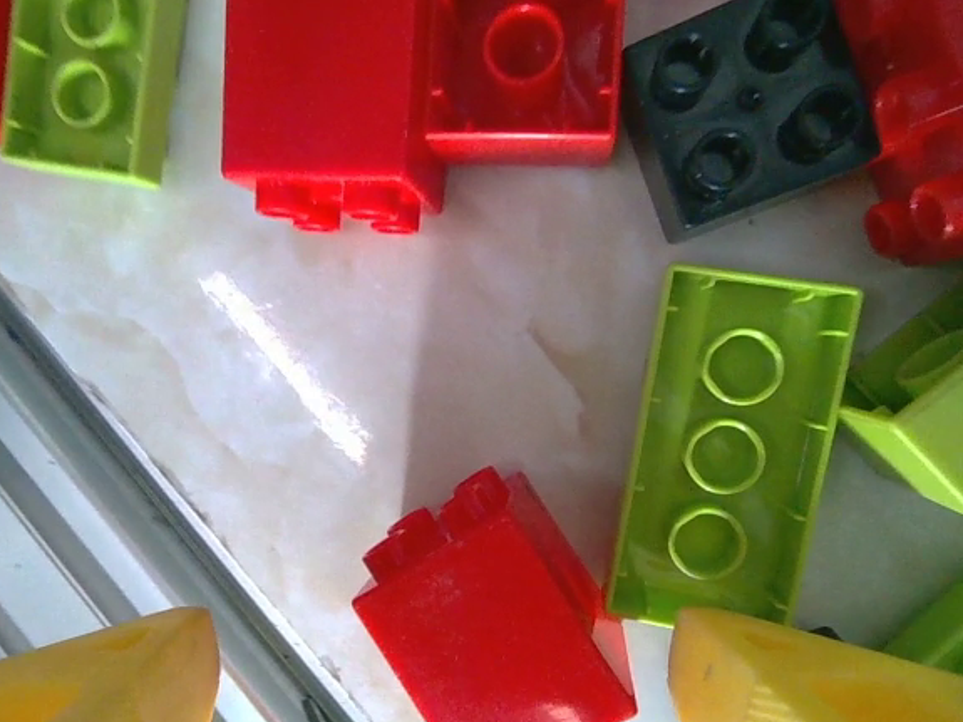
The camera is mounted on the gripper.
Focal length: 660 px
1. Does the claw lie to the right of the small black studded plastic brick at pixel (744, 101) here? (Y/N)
N.
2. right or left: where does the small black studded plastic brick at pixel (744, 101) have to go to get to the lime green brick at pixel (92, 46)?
left
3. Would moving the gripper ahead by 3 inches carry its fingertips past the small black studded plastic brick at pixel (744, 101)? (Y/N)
Y.
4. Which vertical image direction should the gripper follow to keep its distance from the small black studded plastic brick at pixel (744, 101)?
down
